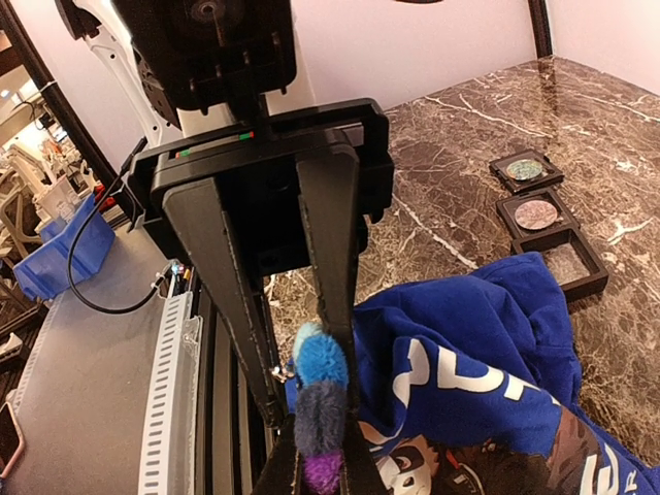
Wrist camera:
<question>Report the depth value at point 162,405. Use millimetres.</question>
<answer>318 millimetres</answer>
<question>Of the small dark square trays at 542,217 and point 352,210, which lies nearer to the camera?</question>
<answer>Point 352,210</answer>
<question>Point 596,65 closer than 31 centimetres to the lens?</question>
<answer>No</answer>
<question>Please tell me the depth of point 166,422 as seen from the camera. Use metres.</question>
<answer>0.300 metres</answer>
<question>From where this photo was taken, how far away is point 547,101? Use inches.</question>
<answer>18.3 inches</answer>
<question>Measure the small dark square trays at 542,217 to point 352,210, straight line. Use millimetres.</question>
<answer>283 millimetres</answer>
